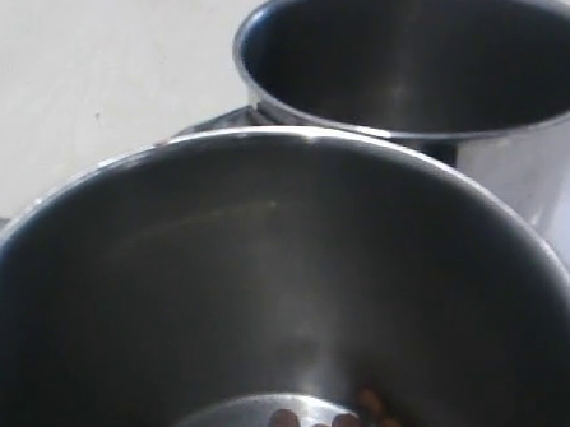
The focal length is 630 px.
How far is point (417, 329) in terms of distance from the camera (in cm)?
11.0

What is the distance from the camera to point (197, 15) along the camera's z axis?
35.3 cm

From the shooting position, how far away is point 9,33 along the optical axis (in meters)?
0.341

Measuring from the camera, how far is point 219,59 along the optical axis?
0.311 m

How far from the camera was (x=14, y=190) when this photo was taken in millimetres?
233

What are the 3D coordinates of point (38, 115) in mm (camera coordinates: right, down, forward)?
(-108, -43, 275)

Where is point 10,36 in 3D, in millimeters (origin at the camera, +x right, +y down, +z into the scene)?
(-147, -95, 338)

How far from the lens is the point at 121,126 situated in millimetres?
266

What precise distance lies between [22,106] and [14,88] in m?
0.019

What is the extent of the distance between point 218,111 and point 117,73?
66 millimetres

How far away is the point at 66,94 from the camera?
28.8 cm

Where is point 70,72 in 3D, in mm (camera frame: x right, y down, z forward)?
(-104, -69, 305)

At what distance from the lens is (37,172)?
241 millimetres

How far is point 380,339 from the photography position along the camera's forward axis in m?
0.101
